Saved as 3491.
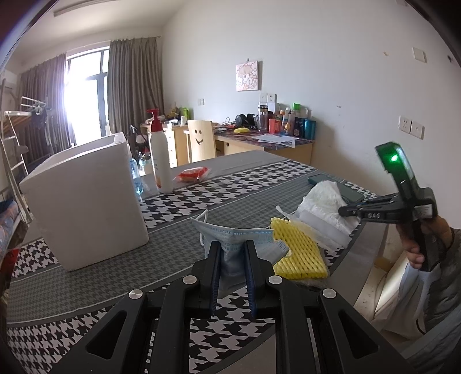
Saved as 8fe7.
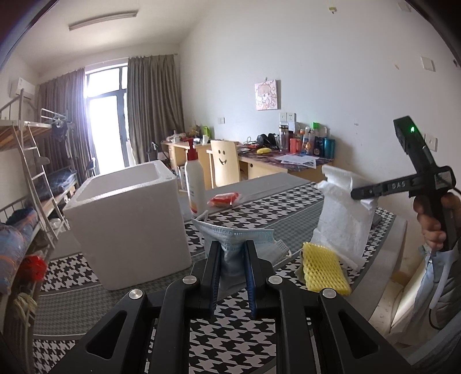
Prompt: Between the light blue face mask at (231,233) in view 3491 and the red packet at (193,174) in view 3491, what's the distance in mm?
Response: 372

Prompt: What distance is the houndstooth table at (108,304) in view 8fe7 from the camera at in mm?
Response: 199

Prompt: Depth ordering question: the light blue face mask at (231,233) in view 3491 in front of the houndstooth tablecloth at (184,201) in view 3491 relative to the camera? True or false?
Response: true

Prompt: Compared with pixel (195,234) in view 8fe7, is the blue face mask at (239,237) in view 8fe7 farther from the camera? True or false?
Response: false

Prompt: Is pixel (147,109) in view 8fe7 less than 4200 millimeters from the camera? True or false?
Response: true

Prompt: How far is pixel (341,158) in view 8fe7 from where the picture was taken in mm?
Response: 1120

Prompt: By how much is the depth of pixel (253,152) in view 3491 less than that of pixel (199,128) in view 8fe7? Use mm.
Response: 2132

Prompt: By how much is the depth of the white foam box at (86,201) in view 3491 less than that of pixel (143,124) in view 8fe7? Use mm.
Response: 2953

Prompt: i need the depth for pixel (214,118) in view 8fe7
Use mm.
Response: 2445

